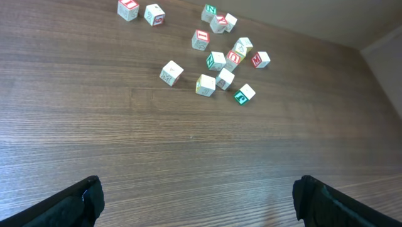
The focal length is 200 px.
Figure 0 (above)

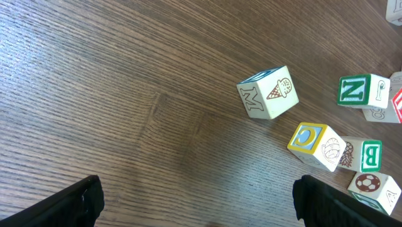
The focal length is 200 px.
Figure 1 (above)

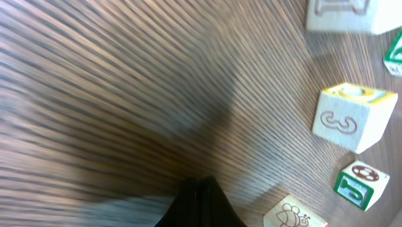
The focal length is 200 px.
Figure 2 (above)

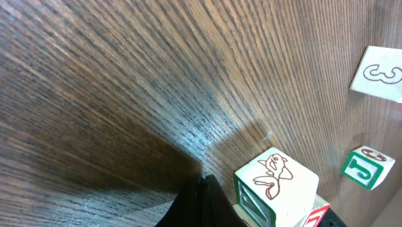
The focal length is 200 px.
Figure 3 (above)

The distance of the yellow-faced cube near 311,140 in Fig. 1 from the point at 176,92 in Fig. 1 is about 12.0 centimetres.
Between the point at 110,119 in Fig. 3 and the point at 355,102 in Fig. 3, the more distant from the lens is the point at 355,102 in Fig. 3.
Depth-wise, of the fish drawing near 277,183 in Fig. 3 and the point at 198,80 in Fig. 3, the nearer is the point at 198,80 in Fig. 3.
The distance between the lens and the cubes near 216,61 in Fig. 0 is 43.2 centimetres.
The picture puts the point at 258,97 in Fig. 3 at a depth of 9.7 centimetres.
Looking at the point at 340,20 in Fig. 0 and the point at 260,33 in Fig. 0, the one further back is the point at 340,20 in Fig. 0.
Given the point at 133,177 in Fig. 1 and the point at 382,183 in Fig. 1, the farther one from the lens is the point at 382,183 in Fig. 1.
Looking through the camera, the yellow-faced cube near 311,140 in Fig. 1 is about 17.3 centimetres away.
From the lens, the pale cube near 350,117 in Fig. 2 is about 11.4 centimetres away.
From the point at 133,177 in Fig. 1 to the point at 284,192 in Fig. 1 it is 13.9 centimetres.
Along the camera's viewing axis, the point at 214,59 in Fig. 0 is 43.3 centimetres out.
